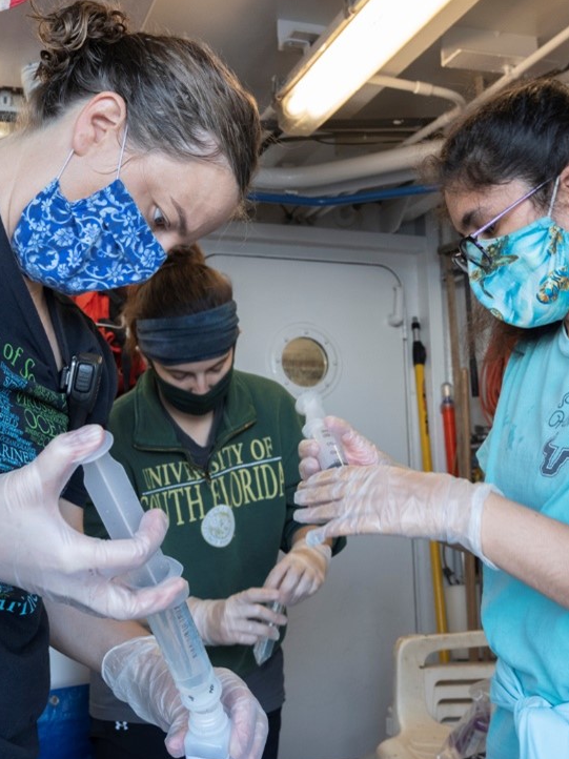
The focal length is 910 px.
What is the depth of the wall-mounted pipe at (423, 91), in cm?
279.9
